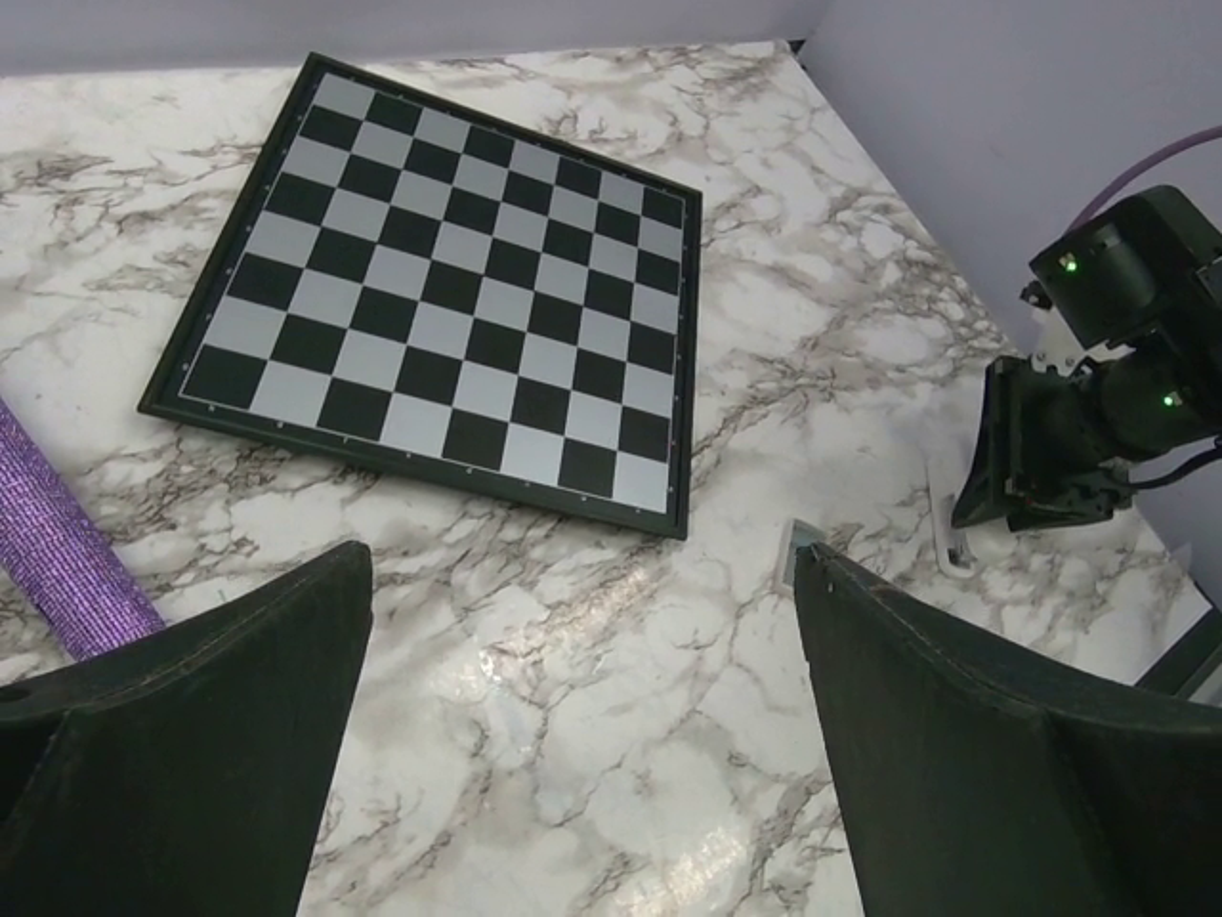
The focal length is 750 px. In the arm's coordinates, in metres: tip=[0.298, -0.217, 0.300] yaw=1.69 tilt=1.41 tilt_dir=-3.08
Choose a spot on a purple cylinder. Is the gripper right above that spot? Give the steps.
Purple cylinder: pixel (67, 545)
Where the gripper would land: (418, 764)
Error right in the picture ≈ -0.173 m
Error up in the picture ≈ 0.080 m
Picture right, in the arm's axes = (cos(yaw), sin(yaw)) = (cos(1.69), sin(1.69)) = (-0.119, 0.993)
Picture up, in the arm's axes = (-sin(yaw), cos(yaw)) = (-0.993, -0.119)
Move = error right × picture right + error up × picture up = -0.173 × (-0.119, 0.993) + 0.080 × (-0.993, -0.119) = (-0.059, -0.181) m
Goal = tip + move = (0.298, -0.217) + (-0.059, -0.181) = (0.239, -0.398) m
Length of the move = √((-0.059)² + (-0.181)²) = 0.190 m
Lined up (within 0.02 m)? 0.190 ≥ 0.02, so no
